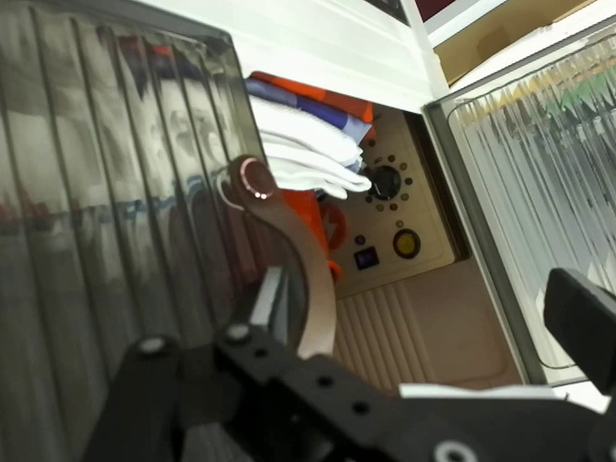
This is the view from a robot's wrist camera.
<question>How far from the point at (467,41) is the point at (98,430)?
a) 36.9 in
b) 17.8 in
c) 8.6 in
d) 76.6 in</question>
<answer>a</answer>
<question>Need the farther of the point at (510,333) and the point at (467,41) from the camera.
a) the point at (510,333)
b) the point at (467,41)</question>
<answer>b</answer>
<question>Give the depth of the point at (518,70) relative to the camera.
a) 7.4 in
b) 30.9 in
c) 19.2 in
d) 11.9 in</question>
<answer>d</answer>
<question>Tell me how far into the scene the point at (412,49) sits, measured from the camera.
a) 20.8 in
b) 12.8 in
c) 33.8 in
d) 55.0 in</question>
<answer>b</answer>
